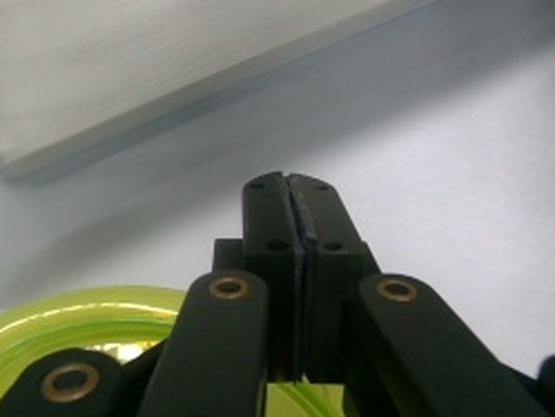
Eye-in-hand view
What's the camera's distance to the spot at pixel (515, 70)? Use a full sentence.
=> Looking through the camera, the spot at pixel (515, 70) is about 19.9 centimeters away.
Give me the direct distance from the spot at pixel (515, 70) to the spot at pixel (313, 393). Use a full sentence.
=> The straight-line distance between the spot at pixel (515, 70) and the spot at pixel (313, 393) is 15.1 centimeters.
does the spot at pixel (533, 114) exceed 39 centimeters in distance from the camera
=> Nope
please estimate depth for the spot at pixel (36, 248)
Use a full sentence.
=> Looking through the camera, the spot at pixel (36, 248) is about 15.7 centimeters away.
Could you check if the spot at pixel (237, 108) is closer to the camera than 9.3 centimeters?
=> Nope
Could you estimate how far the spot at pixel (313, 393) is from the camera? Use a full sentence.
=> The distance from the camera to the spot at pixel (313, 393) is 13.5 centimeters.
